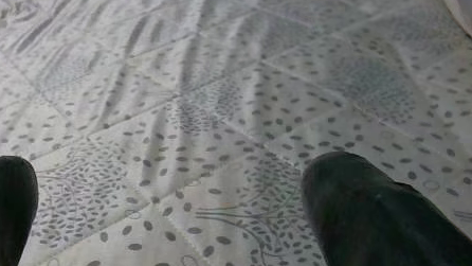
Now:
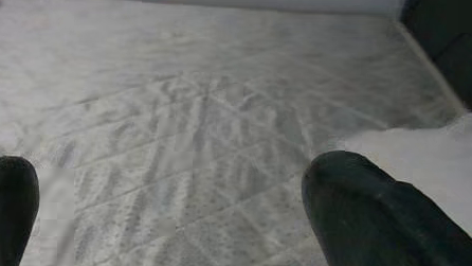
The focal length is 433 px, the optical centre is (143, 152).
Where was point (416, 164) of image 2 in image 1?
out of view
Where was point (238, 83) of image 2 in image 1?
out of view
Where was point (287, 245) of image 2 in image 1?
[386, 7]
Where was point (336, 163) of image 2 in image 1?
on the gripper
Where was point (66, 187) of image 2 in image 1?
[126, 2]
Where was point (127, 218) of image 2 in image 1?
[200, 11]
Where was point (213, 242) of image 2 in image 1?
[301, 13]
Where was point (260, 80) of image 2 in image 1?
out of view
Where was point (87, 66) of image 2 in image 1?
out of view
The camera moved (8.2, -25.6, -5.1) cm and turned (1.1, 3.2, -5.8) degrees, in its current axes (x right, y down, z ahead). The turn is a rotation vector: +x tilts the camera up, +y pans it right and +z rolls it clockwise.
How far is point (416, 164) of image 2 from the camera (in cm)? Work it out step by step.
Same point in image 1: out of view, so can't triangulate
Depth ≈ 48.9 cm
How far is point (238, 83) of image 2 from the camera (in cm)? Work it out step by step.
Same point in image 1: out of view, so can't triangulate
Depth ≈ 91.5 cm
